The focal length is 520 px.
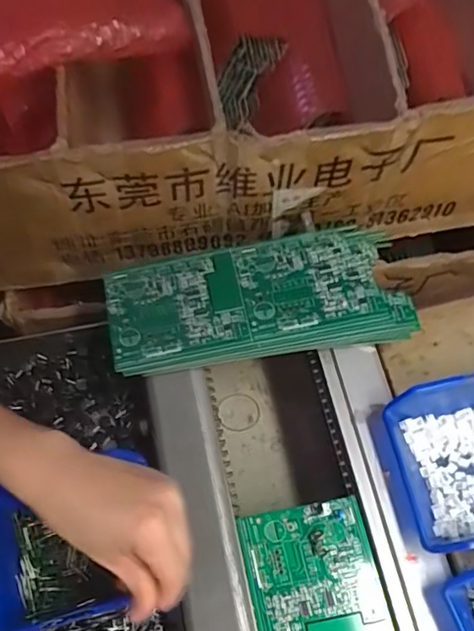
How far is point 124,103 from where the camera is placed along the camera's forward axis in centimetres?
56.6

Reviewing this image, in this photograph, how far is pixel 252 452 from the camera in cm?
50.8

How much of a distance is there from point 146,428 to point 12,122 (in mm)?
345

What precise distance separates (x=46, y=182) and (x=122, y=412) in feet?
0.627

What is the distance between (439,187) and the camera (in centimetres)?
52.6

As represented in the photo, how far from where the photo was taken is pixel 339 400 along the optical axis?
422mm

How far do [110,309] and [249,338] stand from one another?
118 mm

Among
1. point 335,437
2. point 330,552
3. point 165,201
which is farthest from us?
point 165,201

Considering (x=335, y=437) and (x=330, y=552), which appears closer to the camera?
(x=330, y=552)

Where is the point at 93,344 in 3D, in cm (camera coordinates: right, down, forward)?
(-13.2, 3.4, 48.2)

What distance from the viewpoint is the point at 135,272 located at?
454 millimetres

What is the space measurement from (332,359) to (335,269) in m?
0.073

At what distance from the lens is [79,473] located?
278 millimetres

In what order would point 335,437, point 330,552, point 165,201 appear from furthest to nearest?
point 165,201 → point 335,437 → point 330,552

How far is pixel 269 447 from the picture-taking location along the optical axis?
20.11 inches

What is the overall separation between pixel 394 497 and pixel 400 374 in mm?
117

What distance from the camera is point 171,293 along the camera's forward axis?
44.5cm

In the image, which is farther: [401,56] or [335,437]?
[401,56]

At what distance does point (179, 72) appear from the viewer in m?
0.544

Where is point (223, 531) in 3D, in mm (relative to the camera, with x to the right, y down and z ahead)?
(-10, 163, 357)

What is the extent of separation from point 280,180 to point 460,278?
24.6cm

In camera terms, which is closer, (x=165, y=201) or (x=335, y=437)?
(x=335, y=437)

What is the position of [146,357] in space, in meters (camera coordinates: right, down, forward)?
(-0.072, 0.039, 0.415)
